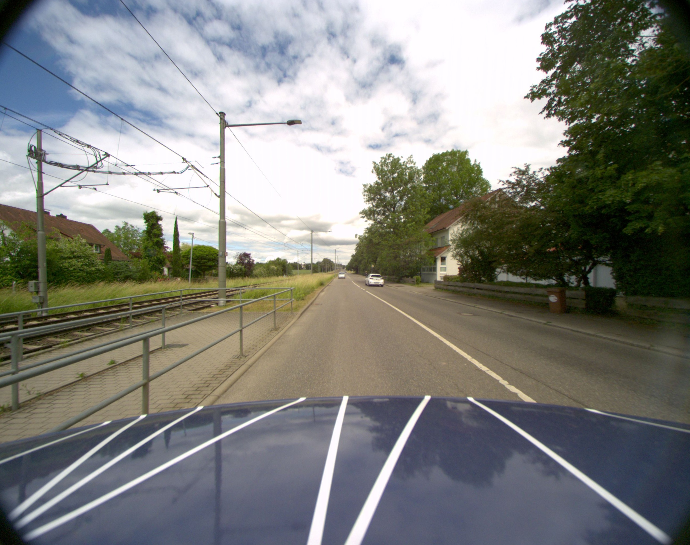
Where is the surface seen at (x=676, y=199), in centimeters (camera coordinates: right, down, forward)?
(671, -155, 493)

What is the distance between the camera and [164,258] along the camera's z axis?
29209 mm

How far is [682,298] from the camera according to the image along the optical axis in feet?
19.6

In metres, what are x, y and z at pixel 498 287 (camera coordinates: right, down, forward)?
(8.14, 0.67, 12.96)

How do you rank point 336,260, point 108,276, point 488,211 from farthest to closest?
point 336,260 > point 108,276 > point 488,211

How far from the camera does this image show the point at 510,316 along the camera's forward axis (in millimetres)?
9106

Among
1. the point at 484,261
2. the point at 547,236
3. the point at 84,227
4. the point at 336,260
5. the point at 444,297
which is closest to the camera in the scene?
the point at 547,236

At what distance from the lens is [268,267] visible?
68326mm

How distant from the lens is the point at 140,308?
12266 mm

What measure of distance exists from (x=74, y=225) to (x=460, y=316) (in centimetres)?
4589

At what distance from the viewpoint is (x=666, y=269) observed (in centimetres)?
610

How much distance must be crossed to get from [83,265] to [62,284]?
2.16 m

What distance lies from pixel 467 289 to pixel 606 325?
827 cm

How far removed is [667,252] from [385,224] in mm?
30822

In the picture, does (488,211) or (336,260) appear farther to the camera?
(336,260)

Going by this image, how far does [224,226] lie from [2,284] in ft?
54.2

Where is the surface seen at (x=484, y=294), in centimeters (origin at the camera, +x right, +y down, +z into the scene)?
(800, 109, 1402)

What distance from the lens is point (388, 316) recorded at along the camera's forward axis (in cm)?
904

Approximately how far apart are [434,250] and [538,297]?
81.7 ft

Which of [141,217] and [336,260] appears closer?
[141,217]

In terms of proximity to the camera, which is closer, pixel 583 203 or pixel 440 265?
pixel 583 203

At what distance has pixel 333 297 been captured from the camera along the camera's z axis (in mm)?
16724

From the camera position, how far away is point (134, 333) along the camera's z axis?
6700 millimetres
